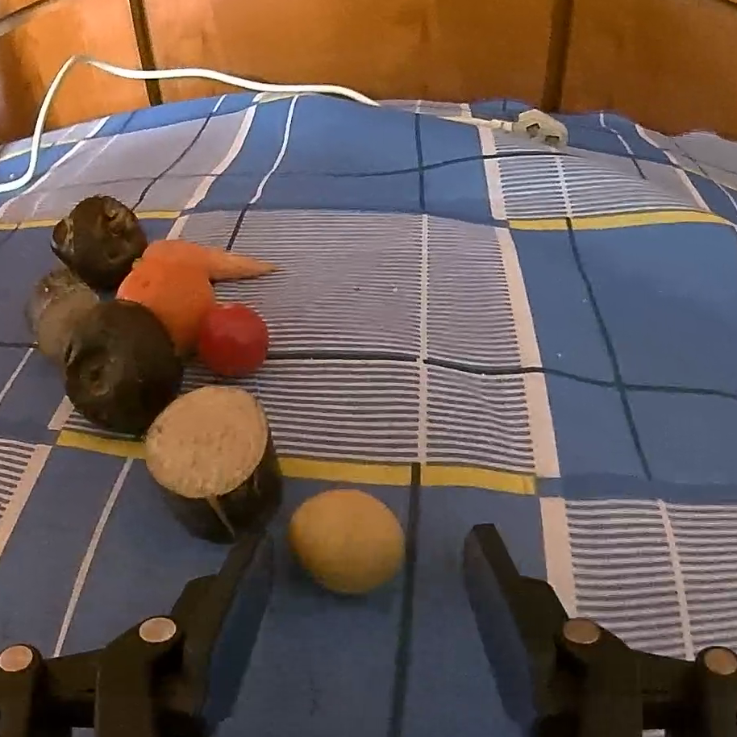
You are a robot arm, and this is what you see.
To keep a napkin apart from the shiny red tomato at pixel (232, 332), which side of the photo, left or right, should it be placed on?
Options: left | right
right
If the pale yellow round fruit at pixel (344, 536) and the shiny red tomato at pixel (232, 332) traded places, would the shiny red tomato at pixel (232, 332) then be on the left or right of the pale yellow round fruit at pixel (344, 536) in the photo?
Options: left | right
right
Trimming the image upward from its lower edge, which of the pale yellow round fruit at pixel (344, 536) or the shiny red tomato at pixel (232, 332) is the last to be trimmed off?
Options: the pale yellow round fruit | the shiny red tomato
the shiny red tomato
